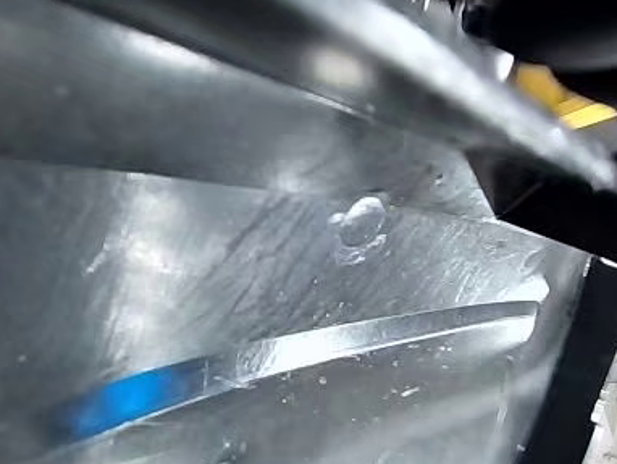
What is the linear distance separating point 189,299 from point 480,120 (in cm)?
15.4

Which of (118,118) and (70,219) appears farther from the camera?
(70,219)

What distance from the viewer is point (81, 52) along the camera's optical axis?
0.319 ft

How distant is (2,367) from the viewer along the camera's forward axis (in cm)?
20.0

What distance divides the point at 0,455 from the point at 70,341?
0.178ft

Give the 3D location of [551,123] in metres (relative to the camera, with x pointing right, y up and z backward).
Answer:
(0.103, 0.046, -0.198)

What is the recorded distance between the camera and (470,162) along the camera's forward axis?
0.733ft

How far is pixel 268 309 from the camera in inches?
10.01

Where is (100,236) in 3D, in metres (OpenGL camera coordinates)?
(-0.080, -0.002, -0.202)

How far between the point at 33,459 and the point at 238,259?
0.394 ft

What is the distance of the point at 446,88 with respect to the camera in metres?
0.122

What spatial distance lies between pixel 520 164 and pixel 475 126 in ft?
0.283

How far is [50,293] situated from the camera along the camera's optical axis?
200mm

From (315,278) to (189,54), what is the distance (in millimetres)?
168

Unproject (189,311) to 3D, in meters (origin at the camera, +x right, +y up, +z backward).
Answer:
(-0.055, -0.037, -0.235)

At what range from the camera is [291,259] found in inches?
9.79

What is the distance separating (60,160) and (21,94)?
73 mm

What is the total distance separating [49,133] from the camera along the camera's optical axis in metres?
0.138

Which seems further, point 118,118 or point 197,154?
point 197,154

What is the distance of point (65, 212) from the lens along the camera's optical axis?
0.191m

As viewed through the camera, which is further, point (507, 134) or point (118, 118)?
point (507, 134)
